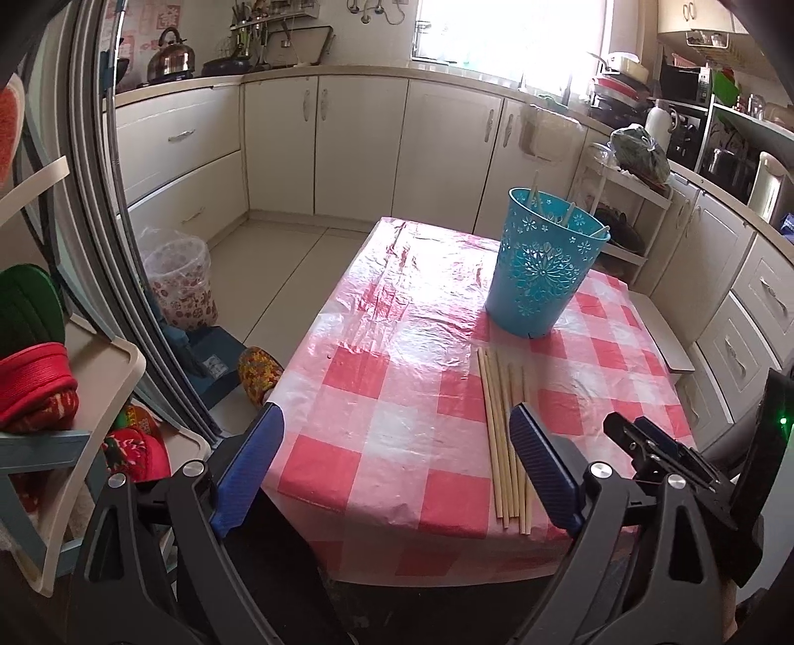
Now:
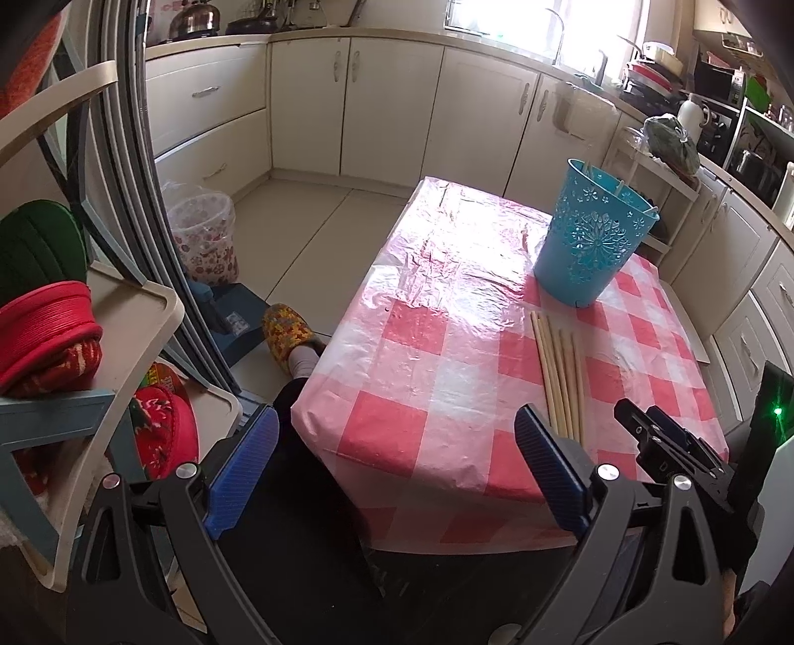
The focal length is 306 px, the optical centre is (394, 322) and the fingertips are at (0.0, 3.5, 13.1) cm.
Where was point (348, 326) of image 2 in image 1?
[291, 374]
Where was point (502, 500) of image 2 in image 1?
[438, 536]
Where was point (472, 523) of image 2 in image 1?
[420, 556]
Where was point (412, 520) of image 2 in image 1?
[363, 553]
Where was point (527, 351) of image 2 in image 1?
[470, 389]
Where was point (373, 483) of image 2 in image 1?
[316, 518]
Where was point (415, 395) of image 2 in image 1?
[350, 438]
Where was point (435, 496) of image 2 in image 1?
[374, 531]
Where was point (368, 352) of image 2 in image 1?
[309, 398]
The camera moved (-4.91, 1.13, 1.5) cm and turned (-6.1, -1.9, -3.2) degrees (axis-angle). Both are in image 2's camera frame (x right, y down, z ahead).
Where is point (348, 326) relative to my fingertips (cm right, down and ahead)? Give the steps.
Same point in image 1: (291, 374)
Lens distortion: too large to triangulate
Estimated depth ≈ 26.5 cm
Right of the camera = (x - centre x) · depth / focal length = (348 - 394) · 26.5 / 306 = -4.0 cm
Down from the camera = (y - centre y) · depth / focal length = (326 - 322) · 26.5 / 306 = 0.3 cm
From the fingertips = (right, down, depth) - fingertips = (-4.0, 0.3, 26.5) - (0.0, 3.5, 13.1) = (-4.0, -3.2, 13.4) cm
Would closing now pinch that exact spot? no
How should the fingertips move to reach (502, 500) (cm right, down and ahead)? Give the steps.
Same point in image 1: (438, 536)
Lens distortion: too large to triangulate
Estimated depth ≈ 19.1 cm
Right of the camera ≈ 8.1 cm
Down from the camera ≈ 13.4 cm
From the fingertips = (right, down, depth) - fingertips = (8.1, 13.4, 19.1) - (0.0, 3.5, 13.1) = (8.1, 9.9, 6.0) cm
Would closing now pinch that exact spot? no
